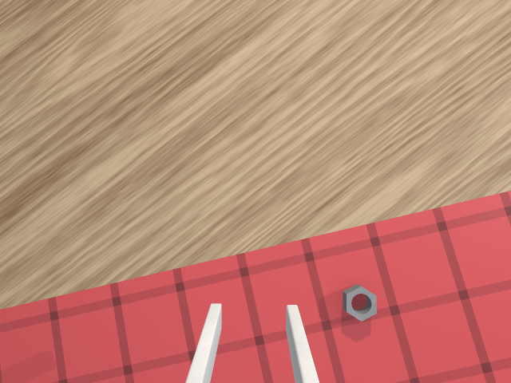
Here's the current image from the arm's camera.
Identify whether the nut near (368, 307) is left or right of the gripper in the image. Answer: Right.
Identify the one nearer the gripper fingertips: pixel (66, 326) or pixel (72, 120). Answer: Pixel (66, 326).
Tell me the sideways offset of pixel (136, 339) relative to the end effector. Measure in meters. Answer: Left 0.083m.
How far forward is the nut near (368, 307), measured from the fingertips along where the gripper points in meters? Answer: 0.071m.
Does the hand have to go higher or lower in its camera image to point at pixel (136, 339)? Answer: Down.
